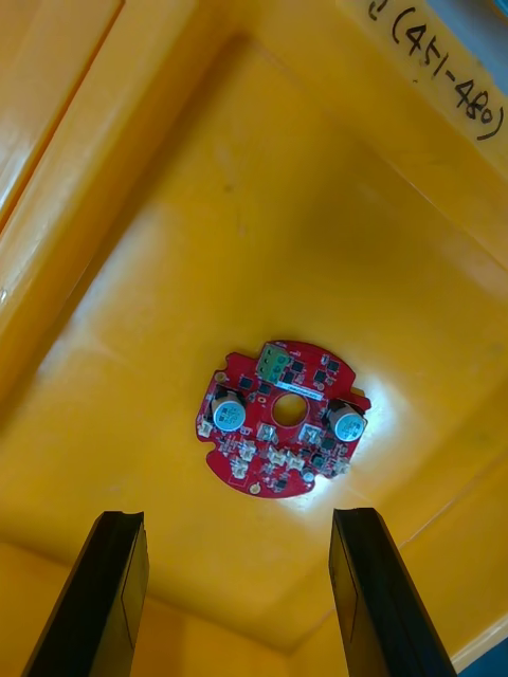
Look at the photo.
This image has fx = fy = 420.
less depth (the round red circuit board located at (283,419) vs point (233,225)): point (233,225)
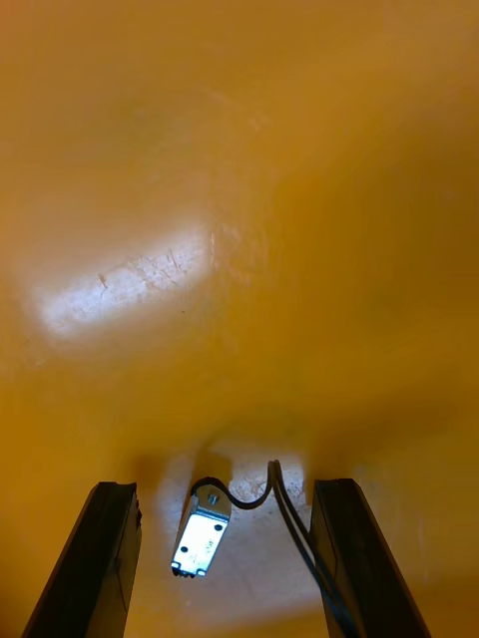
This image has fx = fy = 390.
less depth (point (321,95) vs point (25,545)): point (321,95)
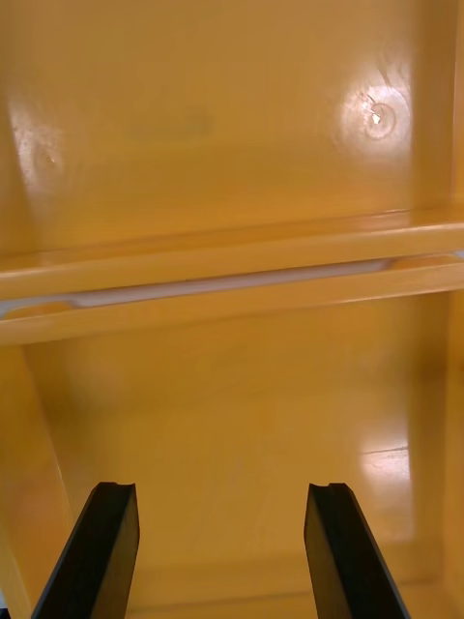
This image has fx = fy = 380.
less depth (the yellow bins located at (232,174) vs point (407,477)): the yellow bins located at (232,174)
